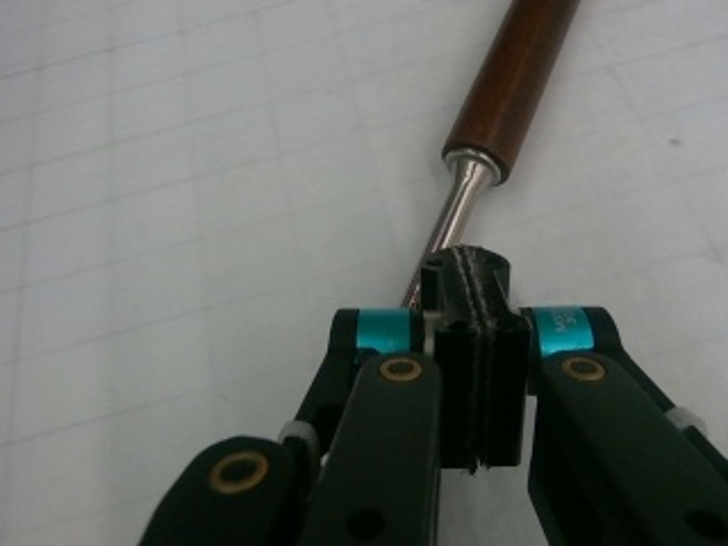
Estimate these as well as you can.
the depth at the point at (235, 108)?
Approximately 0.146 m
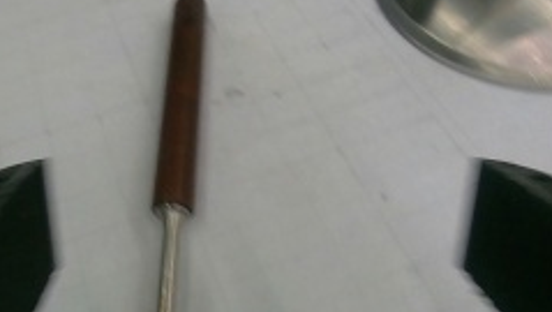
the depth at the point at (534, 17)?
Approximately 0.273 m
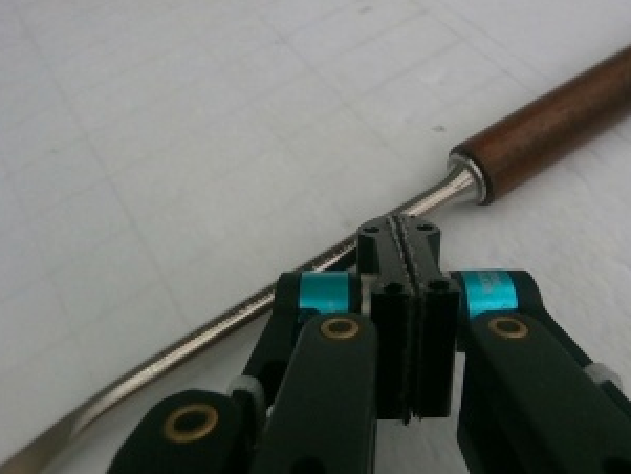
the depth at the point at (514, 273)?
Approximately 0.080 m
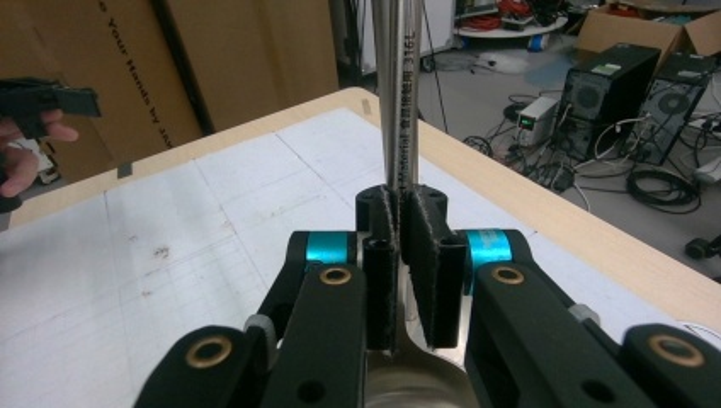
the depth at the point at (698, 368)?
Approximately 0.049 m
